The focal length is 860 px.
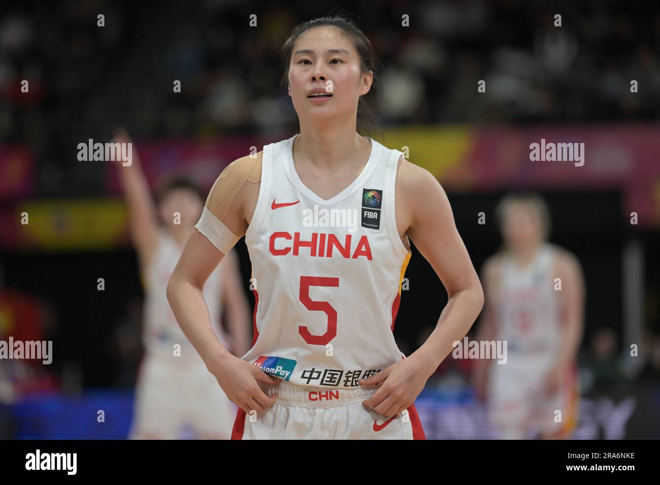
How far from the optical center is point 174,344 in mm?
7012

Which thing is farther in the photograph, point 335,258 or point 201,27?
point 201,27

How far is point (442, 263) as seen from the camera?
345cm

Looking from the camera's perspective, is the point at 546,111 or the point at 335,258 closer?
the point at 335,258

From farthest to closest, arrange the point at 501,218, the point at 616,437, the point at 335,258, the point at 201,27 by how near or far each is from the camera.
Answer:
the point at 201,27 > the point at 501,218 > the point at 616,437 > the point at 335,258

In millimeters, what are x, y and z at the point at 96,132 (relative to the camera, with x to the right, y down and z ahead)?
(-3788, -1785, 13984)

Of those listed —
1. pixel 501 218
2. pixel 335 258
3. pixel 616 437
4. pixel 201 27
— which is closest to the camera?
pixel 335 258

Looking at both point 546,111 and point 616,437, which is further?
point 546,111

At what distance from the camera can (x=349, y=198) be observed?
335 cm

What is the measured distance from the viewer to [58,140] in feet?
44.4

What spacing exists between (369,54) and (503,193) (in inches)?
359

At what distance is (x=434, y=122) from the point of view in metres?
12.6

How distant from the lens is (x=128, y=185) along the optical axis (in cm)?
723

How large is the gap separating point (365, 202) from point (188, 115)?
1036 cm

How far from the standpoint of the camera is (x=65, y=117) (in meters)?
14.2

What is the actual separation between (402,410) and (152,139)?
1012 centimetres

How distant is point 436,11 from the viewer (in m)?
14.8

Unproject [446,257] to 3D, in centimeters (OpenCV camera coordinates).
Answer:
(47, 6, 344)

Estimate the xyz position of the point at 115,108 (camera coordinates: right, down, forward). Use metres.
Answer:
(-3.58, -2.24, 14.38)

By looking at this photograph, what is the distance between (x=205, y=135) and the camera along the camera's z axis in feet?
41.9

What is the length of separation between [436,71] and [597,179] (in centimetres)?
306

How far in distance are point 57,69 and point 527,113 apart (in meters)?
7.93

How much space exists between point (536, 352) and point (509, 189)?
4.69 metres
